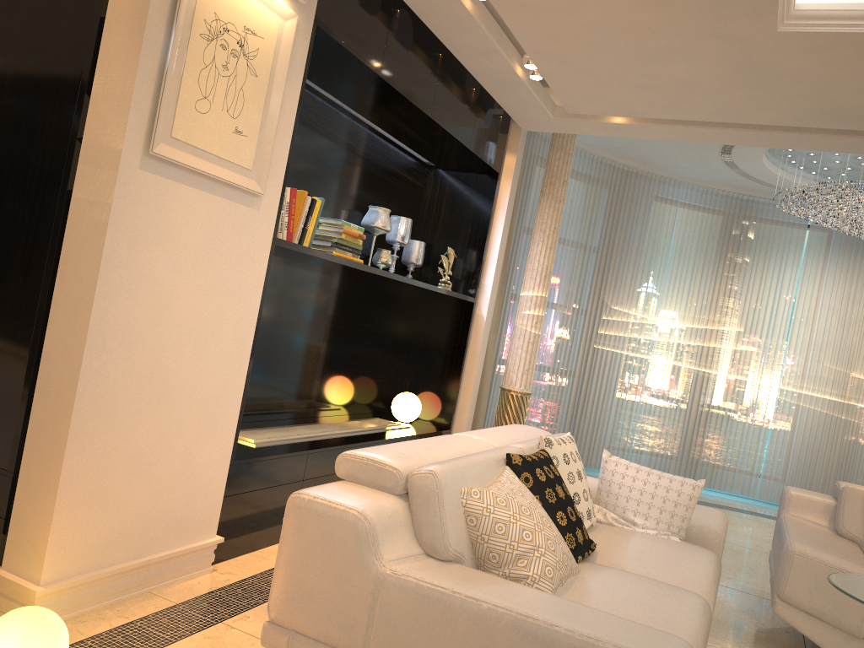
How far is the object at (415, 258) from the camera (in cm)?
517.3
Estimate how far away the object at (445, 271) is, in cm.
511.2
